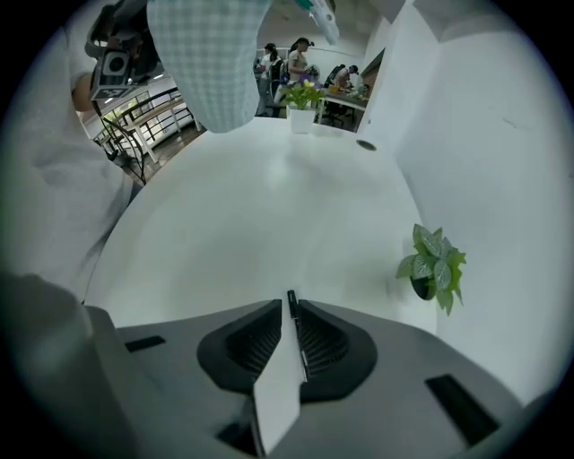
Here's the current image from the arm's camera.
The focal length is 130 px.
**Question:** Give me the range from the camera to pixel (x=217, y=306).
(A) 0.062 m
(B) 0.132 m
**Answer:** (B)

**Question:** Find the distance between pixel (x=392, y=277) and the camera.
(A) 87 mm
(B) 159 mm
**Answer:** (B)

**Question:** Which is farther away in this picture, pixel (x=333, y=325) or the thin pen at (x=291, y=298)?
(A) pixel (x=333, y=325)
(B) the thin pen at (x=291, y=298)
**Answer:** (B)

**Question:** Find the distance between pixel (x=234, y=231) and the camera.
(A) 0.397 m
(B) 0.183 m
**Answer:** (B)

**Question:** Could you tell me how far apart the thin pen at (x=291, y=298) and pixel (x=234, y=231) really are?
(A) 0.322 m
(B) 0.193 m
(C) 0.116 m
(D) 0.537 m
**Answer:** (C)

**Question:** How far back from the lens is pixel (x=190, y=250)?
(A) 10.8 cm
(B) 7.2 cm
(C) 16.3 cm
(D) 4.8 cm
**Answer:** (C)

